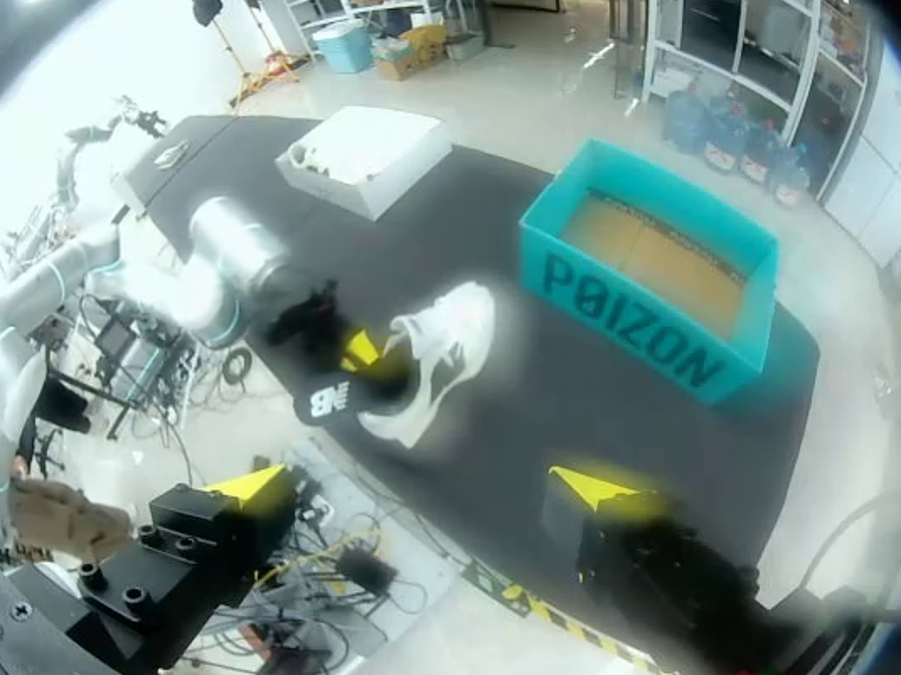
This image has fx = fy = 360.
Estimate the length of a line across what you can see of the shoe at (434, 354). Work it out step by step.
Physical span ≈ 26.3 cm
Opposite edges: (402, 444), (458, 287)
Span in pixels = sqrt((458 - 402)^2 + (444 - 287)^2) = 167 px
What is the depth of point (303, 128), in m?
1.07
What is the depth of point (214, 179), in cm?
111.5
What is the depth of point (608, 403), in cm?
48.6
